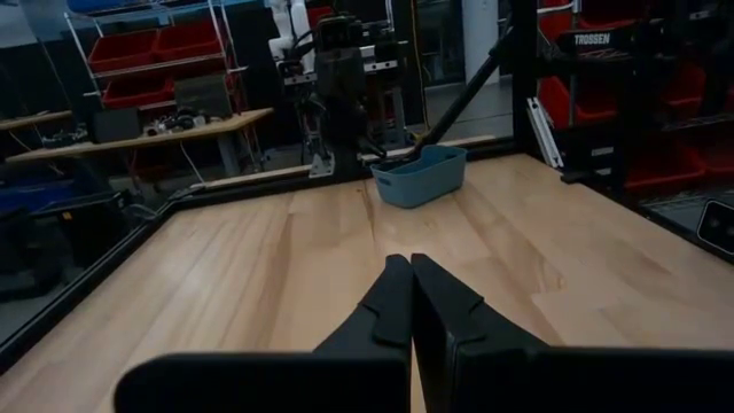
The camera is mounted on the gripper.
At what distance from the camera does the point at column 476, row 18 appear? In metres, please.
Close to 4.477 metres.
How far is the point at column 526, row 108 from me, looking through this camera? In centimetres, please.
Estimated at 71.6 centimetres.
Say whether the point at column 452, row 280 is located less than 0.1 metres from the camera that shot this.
yes
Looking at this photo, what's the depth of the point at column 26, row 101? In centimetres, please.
About 329.2 centimetres from the camera.
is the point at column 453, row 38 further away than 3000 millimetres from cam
yes
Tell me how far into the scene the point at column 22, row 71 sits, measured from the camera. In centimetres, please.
The depth is 326.1 centimetres.
